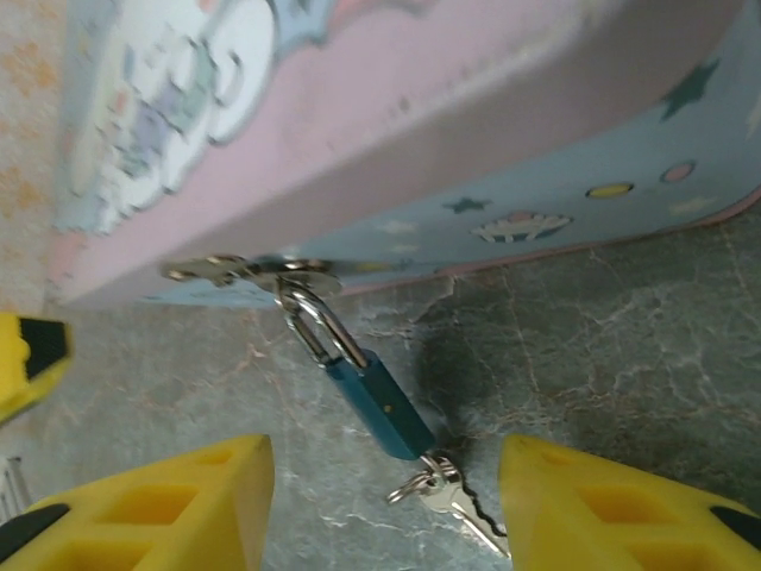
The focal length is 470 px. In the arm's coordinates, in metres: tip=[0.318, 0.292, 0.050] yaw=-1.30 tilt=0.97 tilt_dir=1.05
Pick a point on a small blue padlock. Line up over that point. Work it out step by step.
Small blue padlock: at (383, 405)
Spot straight below the gripper: (480, 437)
Gap right in the picture: about -0.007 m
Gap up in the picture: about 0.009 m
Picture right, in the arm's axes = (cos(yaw), sin(yaw)) = (cos(-1.30), sin(-1.30)) = (0.267, -0.964)
Picture up, in the arm's axes = (-sin(yaw), cos(yaw)) = (0.964, 0.267)
Move = gap right * picture right + gap up * picture up = -0.007 * (0.267, -0.964) + 0.009 * (0.964, 0.267) = (0.007, 0.009) m
Target = tip + move = (0.318, 0.292) + (0.007, 0.009) = (0.325, 0.301) m
Length of the move = sqrt(0.007^2 + 0.009^2) = 0.011 m
Lined up before moving (within 0.02 m)? 0.011 < 0.02, so yes
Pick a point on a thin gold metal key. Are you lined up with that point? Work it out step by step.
Thin gold metal key: at (461, 508)
Spot straight below the gripper: (480, 437)
Gap right in the picture: about -0.006 m
Gap up in the picture: about -0.018 m
Picture right, in the arm's axes = (cos(yaw), sin(yaw)) = (cos(-1.30), sin(-1.30)) = (0.267, -0.964)
Picture up, in the arm's axes = (-sin(yaw), cos(yaw)) = (0.964, 0.267)
Move = gap right * picture right + gap up * picture up = -0.006 * (0.267, -0.964) + (-0.018) * (0.964, 0.267) = (-0.019, 0.001) m
Target = tip + move = (0.318, 0.292) + (-0.019, 0.001) = (0.299, 0.293) m
Length of the move = sqrt((-0.019)^2 + 0.001^2) = 0.019 m
Lined up (within 0.02 m)? 0.019 < 0.02, so yes
